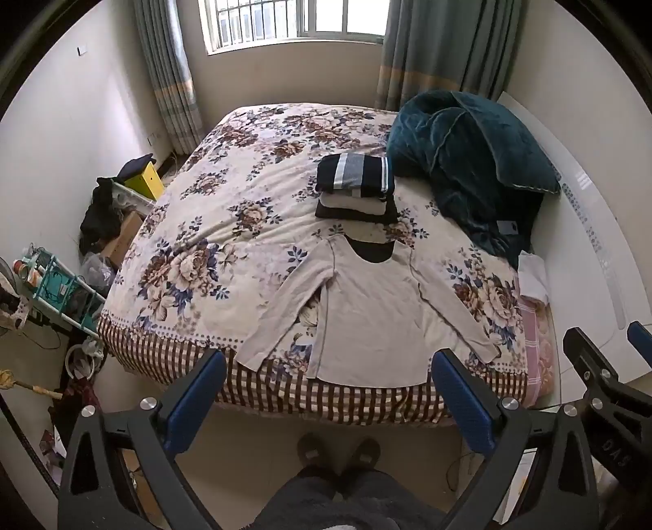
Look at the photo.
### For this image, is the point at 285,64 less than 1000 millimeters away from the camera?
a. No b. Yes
a

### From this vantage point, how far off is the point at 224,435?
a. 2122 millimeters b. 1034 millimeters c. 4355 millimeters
b

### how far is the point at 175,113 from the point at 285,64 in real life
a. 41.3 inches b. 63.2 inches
a

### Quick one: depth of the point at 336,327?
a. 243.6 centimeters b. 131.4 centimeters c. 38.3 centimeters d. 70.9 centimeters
d

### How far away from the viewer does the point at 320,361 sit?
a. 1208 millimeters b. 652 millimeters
b

